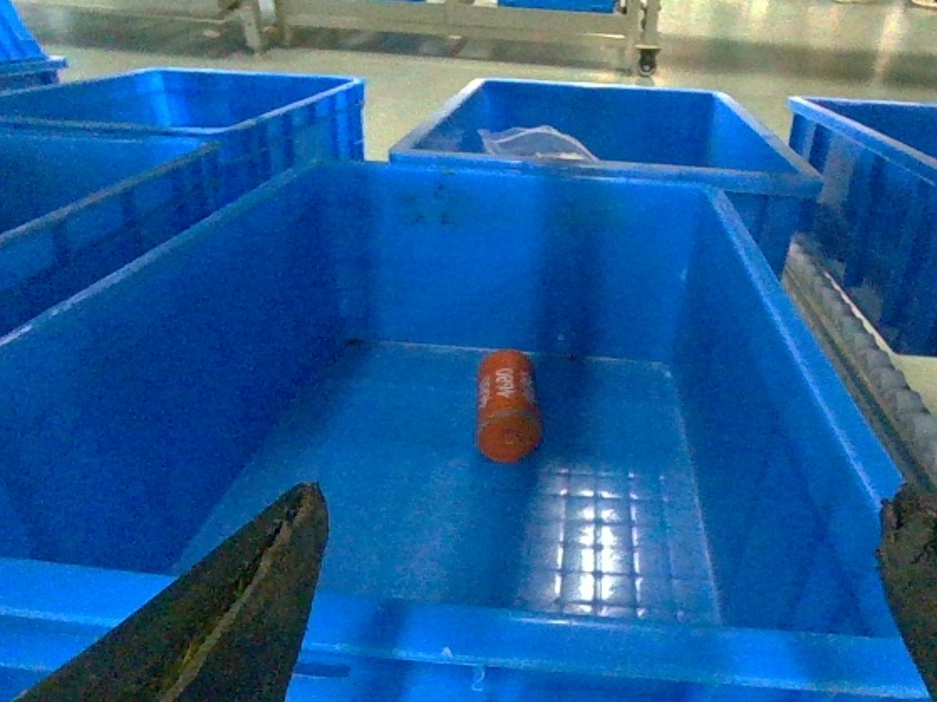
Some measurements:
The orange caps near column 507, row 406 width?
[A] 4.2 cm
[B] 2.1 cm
[A]

